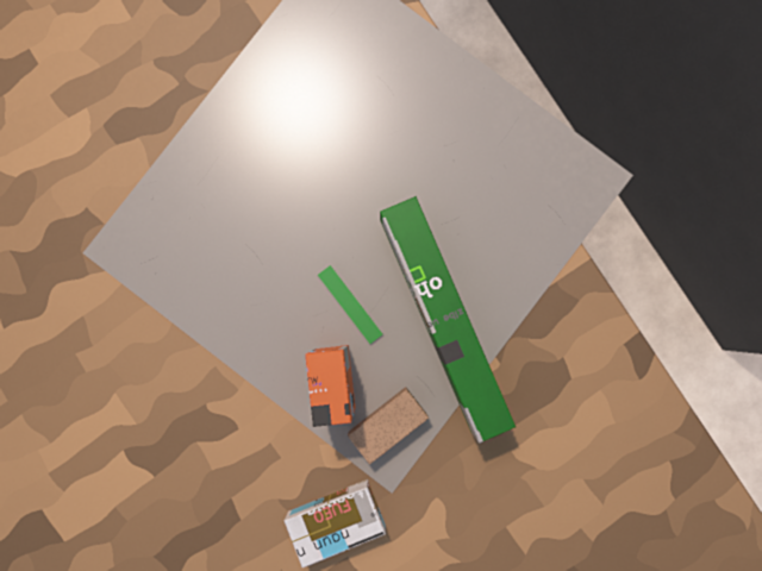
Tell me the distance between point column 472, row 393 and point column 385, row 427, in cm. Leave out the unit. 7.8
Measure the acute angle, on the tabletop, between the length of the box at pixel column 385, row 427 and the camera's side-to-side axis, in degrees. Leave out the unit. 38
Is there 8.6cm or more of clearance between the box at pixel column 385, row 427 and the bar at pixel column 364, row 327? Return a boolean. False
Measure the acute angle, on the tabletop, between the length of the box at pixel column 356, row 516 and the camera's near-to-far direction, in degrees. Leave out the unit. 71
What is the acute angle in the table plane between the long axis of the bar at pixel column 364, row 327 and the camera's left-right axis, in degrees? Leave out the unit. 53
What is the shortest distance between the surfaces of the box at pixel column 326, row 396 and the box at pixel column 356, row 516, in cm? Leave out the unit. 6.1
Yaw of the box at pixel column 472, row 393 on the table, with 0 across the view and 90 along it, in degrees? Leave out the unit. 67
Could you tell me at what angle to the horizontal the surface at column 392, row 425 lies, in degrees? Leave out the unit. 0
